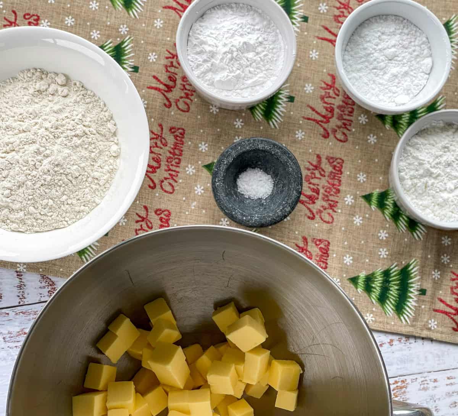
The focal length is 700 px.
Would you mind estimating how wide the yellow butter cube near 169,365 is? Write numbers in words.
two centimetres
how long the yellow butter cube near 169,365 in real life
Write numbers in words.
three centimetres
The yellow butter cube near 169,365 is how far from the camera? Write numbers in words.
forty-one centimetres
